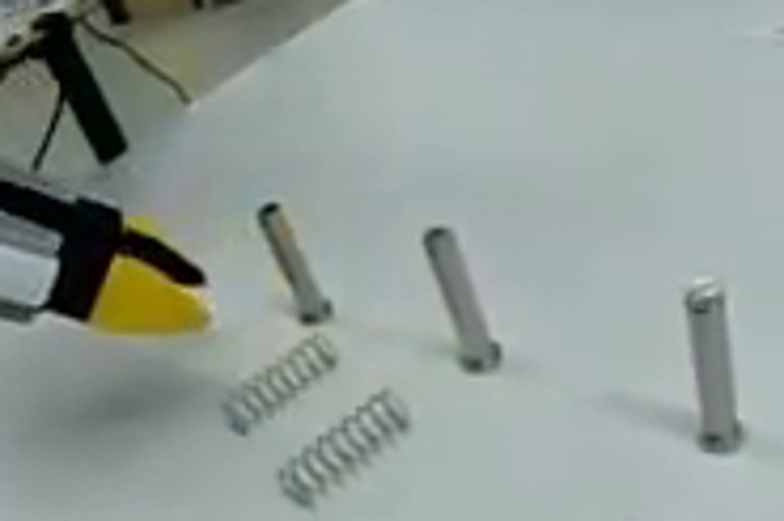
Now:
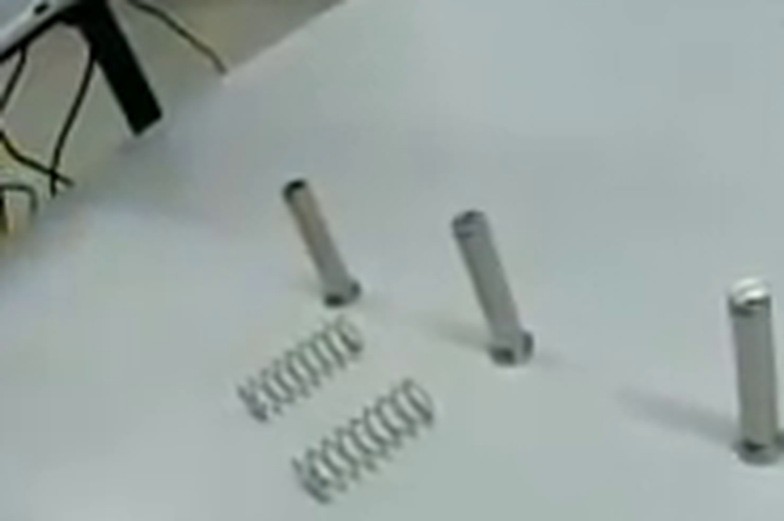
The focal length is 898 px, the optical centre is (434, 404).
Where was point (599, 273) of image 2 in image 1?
[561, 283]
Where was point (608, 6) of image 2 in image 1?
[562, 28]
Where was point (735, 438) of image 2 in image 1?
[696, 431]
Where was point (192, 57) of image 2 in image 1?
[156, 87]
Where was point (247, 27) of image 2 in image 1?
[209, 57]
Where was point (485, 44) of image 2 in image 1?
[443, 68]
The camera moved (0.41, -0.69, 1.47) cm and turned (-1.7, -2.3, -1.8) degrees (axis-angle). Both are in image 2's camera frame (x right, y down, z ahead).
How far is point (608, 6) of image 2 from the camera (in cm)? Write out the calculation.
Match in image 1: (562, 28)
Lens distortion: too large to triangulate
Depth by eye ≈ 58.2 cm
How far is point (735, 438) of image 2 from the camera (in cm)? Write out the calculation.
Match in image 1: (696, 431)
Lens distortion: too large to triangulate
Depth by eye ≈ 26.7 cm
